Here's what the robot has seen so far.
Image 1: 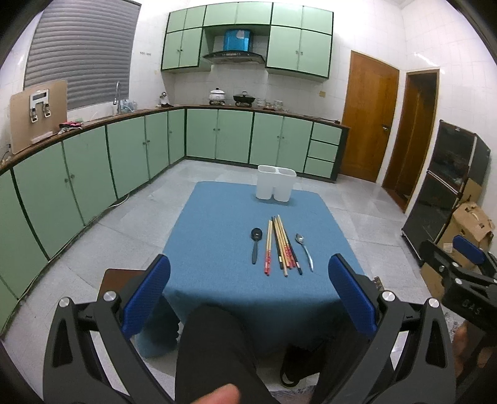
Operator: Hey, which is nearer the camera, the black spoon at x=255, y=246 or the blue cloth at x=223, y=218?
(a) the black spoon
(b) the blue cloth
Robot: (a)
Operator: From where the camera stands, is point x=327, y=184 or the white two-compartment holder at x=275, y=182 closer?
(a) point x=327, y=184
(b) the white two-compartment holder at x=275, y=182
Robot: (b)
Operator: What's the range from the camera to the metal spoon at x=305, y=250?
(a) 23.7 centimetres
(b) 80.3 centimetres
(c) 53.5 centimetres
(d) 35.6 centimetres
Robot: (c)
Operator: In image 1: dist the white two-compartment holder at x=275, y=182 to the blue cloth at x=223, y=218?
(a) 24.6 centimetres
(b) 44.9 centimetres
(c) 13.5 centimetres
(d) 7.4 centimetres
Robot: (a)
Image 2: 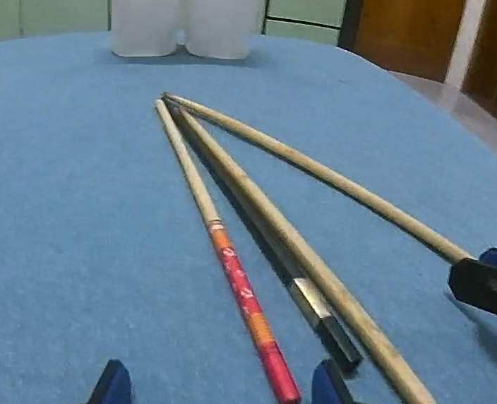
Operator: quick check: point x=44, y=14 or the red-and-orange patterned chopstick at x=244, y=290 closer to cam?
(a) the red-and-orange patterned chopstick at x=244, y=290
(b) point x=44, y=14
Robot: (a)
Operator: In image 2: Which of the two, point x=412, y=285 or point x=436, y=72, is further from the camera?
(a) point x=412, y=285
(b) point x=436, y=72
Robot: (b)
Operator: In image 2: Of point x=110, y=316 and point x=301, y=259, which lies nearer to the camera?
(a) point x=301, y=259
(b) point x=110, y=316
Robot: (b)
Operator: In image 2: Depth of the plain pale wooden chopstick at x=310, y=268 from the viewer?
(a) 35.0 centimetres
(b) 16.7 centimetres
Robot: (b)
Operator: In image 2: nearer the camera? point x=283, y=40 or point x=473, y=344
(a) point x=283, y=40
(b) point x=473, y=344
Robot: (b)
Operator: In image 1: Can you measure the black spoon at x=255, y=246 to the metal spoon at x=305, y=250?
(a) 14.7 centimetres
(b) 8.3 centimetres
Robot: (a)
